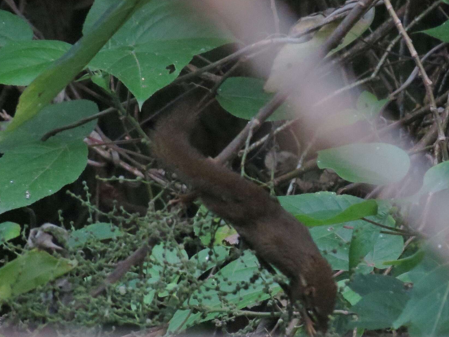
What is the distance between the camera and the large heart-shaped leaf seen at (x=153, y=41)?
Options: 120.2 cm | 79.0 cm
79.0 cm
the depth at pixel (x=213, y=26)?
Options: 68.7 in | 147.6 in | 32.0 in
32.0 in
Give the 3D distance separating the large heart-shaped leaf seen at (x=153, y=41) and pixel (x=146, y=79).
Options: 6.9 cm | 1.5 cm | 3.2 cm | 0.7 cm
6.9 cm
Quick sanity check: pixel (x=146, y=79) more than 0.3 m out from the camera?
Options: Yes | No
Yes
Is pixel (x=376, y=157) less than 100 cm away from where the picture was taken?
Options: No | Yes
Yes
